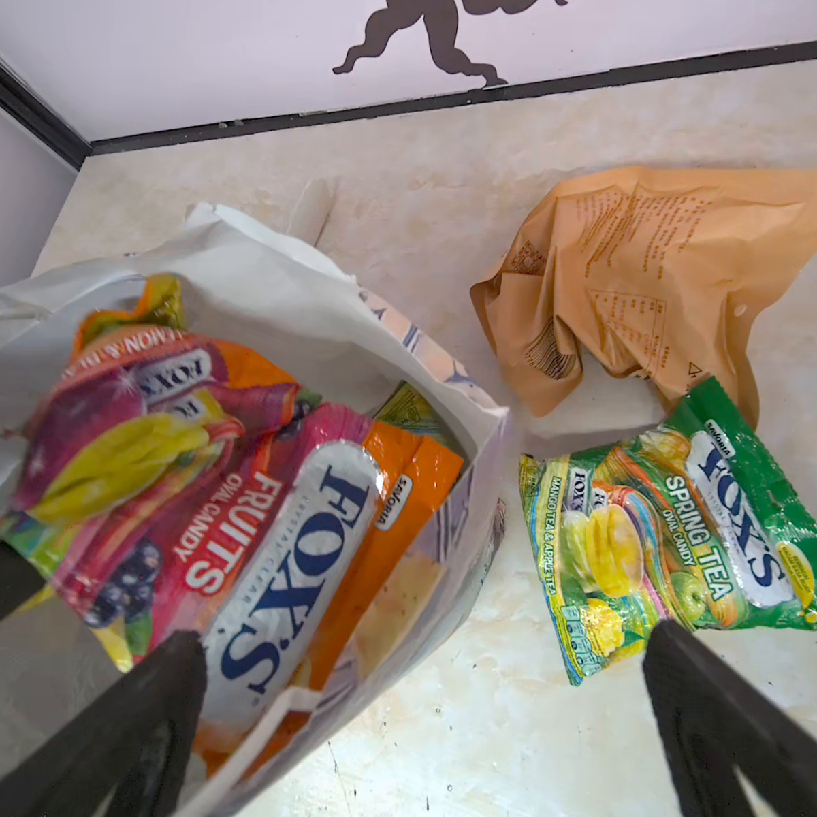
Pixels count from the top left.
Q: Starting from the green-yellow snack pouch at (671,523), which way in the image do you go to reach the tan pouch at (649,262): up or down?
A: up
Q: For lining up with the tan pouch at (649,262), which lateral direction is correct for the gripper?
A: right
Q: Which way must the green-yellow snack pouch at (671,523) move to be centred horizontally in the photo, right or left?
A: left
